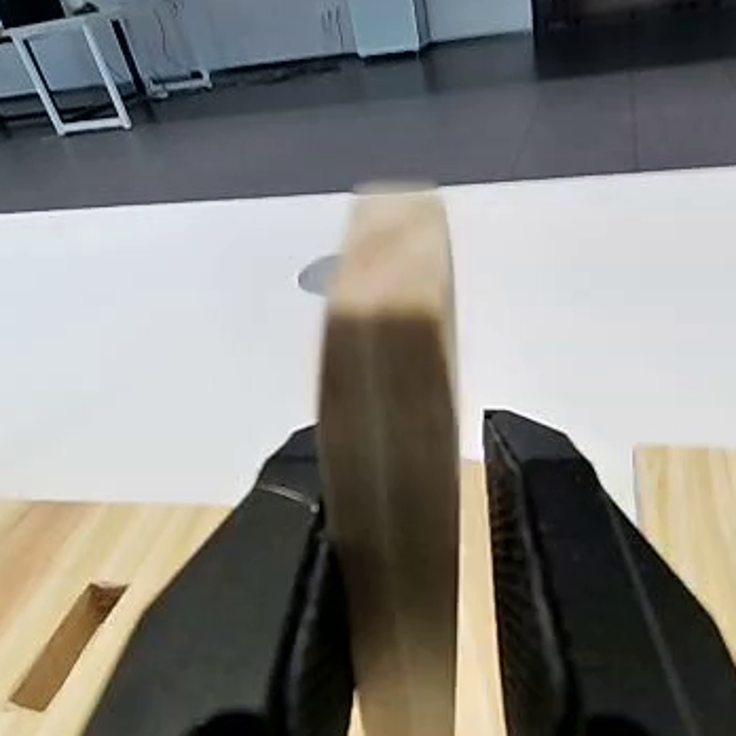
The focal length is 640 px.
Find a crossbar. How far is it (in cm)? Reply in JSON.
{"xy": [394, 381], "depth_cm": 6.3}
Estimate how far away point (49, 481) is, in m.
0.265
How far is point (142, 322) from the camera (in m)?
0.369
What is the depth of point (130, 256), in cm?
45.4
